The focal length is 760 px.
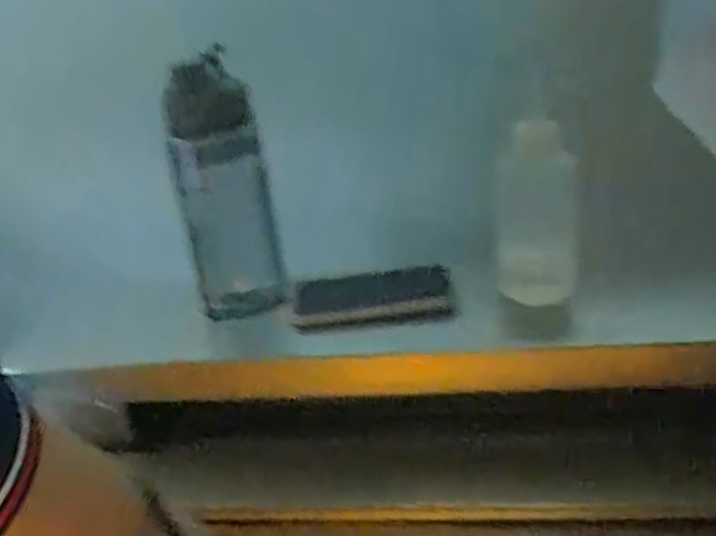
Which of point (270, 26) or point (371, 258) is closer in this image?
point (270, 26)

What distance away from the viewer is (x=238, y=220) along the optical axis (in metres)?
0.743

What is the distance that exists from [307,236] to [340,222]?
8.0cm

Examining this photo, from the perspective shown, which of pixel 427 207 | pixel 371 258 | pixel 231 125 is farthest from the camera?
pixel 371 258

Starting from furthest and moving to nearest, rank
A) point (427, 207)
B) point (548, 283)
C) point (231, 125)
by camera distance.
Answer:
point (427, 207)
point (548, 283)
point (231, 125)

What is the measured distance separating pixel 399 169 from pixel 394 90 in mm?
163

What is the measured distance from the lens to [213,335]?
821mm

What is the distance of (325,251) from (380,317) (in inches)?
13.42

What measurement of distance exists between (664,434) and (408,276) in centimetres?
27.8

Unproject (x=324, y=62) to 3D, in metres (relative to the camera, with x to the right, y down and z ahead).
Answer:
(-0.033, -0.204, 0.754)

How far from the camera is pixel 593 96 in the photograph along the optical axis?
494 mm

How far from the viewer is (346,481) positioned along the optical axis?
708 mm

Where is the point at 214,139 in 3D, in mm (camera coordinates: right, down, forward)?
(-129, -115, 681)

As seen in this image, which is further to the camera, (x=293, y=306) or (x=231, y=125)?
(x=293, y=306)

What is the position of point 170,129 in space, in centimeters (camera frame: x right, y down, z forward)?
(-17.5, -12.9, 70.8)

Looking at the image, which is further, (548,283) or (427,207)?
(427,207)

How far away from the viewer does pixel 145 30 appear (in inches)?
28.88

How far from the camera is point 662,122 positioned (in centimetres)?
57.3

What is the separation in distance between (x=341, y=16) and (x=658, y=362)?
407mm

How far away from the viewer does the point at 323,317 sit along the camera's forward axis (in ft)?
2.482

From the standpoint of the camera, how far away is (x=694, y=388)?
0.648 m

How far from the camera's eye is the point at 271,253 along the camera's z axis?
0.770 metres

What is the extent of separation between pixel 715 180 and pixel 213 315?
501 mm
